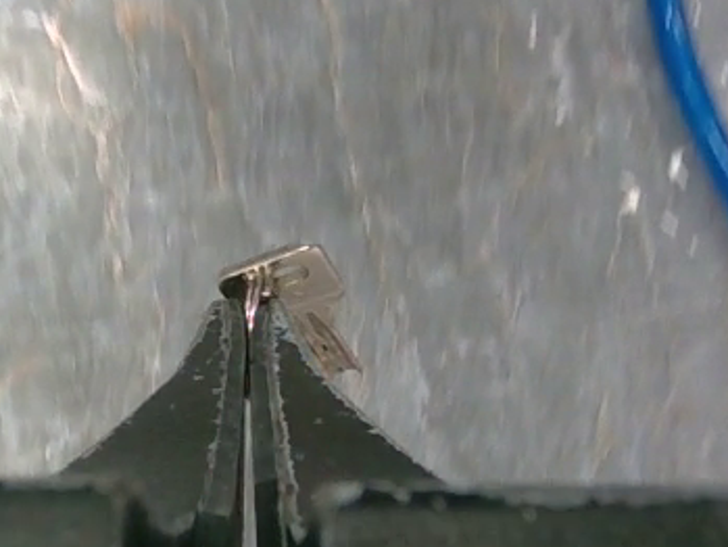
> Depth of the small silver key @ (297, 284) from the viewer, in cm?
14.9
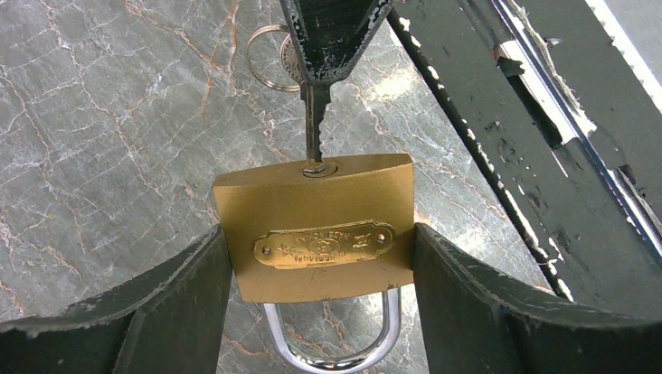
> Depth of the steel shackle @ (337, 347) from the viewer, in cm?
19.4
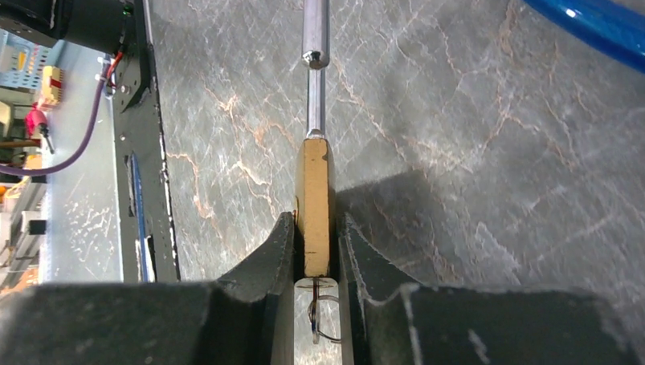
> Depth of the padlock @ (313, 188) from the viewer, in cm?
12.1
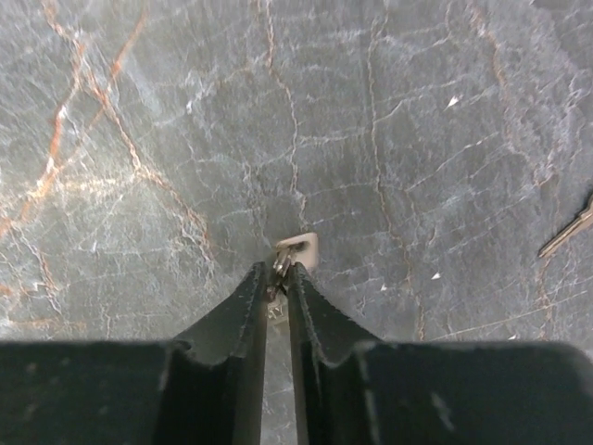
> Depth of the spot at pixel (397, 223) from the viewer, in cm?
16.3
